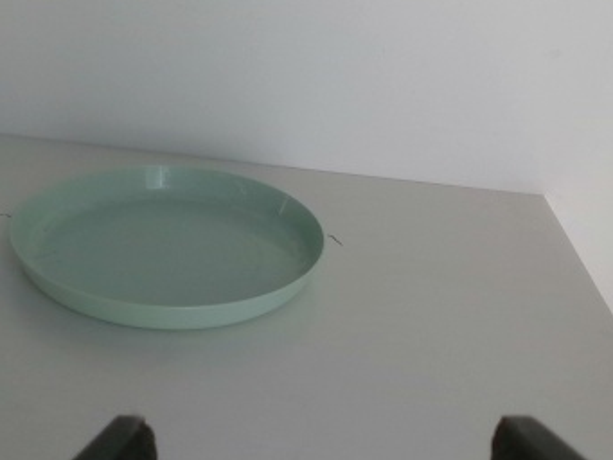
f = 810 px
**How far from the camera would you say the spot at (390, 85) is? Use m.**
0.618

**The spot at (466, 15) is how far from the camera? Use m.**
0.593

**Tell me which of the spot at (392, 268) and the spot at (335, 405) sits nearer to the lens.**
spot at (335, 405)

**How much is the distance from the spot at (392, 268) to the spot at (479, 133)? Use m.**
0.174

